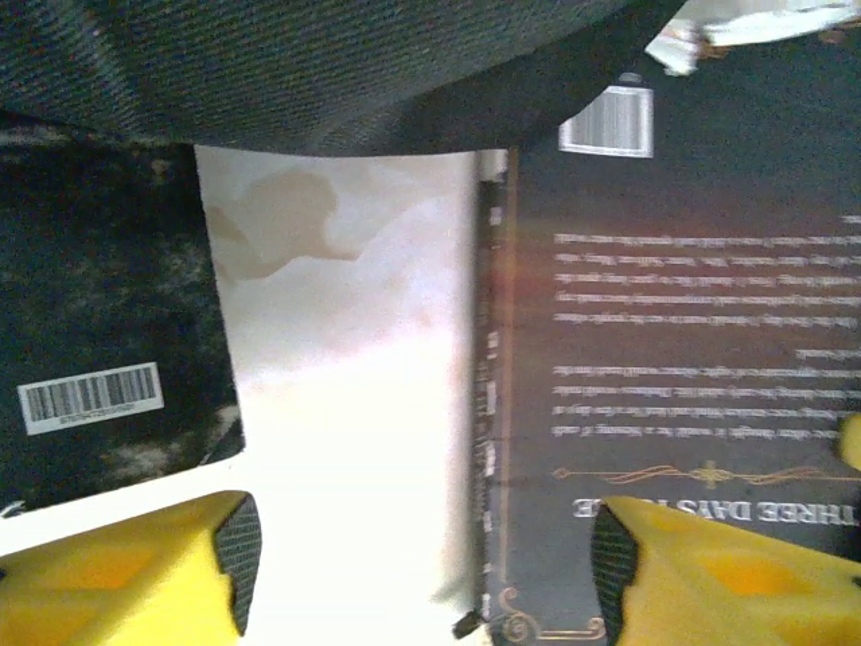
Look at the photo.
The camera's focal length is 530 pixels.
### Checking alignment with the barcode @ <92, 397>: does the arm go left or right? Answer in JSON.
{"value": "left"}

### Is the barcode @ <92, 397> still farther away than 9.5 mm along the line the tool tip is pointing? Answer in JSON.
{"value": true}

